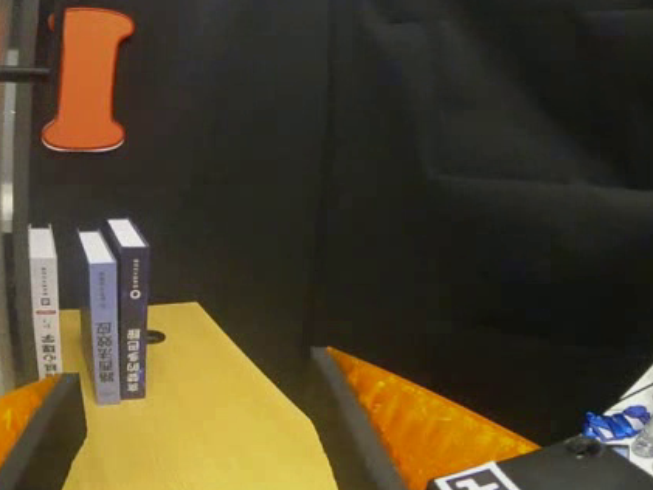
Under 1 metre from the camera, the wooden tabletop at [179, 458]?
yep
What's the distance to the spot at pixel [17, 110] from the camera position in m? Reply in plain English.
About 0.333 metres from the camera.
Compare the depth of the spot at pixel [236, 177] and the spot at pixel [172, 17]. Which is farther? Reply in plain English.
The spot at pixel [236, 177] is more distant.
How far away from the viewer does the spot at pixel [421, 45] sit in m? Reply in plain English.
Looks like 0.921 metres.
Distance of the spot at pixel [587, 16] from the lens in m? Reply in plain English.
Roughly 0.721 metres.
